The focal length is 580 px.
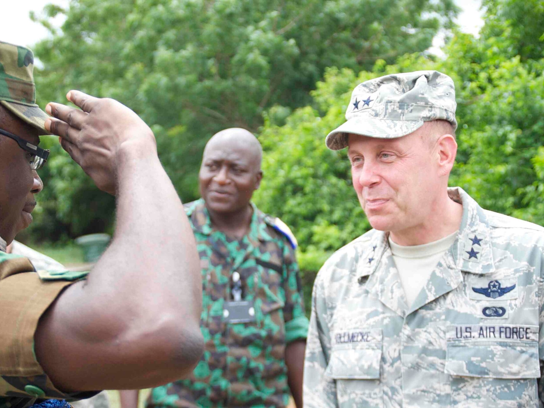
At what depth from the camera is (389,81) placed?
104 inches

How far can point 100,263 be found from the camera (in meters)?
1.18

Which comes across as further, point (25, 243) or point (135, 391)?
point (25, 243)

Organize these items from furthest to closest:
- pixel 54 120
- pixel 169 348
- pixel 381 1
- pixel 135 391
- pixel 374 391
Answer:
pixel 381 1, pixel 135 391, pixel 374 391, pixel 54 120, pixel 169 348

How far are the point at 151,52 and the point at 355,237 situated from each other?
374 inches

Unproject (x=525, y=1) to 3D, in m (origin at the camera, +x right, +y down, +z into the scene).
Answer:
(2.65, -2.12, 6.12)

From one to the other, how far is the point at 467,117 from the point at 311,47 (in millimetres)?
7432

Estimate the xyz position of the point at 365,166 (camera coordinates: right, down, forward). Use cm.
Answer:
(41, -17, 259)

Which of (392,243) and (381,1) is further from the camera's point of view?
(381,1)

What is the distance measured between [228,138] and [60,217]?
18952 millimetres

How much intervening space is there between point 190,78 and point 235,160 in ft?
30.0

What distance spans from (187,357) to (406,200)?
1570 mm

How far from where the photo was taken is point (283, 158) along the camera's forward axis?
705cm

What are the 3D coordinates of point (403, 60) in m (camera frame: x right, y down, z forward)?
(1.86, -2.03, 8.26)

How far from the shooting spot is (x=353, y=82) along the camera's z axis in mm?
8277

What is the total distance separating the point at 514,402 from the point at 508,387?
6 centimetres

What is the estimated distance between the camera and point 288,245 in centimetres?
393

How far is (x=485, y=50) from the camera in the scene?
22.4 feet

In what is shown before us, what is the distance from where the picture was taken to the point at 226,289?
12.0 ft

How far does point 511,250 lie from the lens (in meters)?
2.43

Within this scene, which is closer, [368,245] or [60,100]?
[368,245]

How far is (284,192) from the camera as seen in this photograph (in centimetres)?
686

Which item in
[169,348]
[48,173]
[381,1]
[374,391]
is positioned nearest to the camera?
[169,348]
